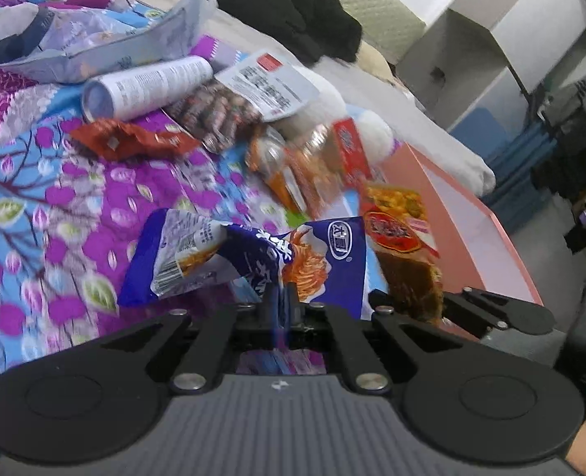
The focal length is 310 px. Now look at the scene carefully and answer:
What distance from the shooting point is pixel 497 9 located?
3.825 ft

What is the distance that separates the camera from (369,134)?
44.3cm

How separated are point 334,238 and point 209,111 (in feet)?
0.852

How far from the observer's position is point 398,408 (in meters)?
0.053

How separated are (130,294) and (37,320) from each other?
69mm

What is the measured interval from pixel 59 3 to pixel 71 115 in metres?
0.292

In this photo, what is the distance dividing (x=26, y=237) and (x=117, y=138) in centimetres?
12.7

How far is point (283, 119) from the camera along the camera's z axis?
0.391 m

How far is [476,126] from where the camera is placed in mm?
1706

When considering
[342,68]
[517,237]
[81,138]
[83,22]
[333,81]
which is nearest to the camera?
[81,138]

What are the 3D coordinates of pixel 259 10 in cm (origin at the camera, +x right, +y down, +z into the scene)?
(-7.3, -51.8, 56.2)

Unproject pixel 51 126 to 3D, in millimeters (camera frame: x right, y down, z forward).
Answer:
(-218, -97, 201)

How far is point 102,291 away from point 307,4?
0.893m

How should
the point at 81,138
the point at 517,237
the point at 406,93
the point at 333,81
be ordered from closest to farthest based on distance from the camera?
the point at 81,138 → the point at 333,81 → the point at 406,93 → the point at 517,237

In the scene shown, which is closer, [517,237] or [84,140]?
[84,140]

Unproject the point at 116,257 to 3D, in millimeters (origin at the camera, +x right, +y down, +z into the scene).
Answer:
(-124, 16, 192)

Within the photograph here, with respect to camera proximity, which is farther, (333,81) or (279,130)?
(333,81)

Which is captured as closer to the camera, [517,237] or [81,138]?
[81,138]

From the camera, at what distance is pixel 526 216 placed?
2.020 meters

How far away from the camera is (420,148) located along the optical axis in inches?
29.77

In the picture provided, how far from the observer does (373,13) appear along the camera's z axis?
152.9cm

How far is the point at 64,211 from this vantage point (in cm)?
17.9
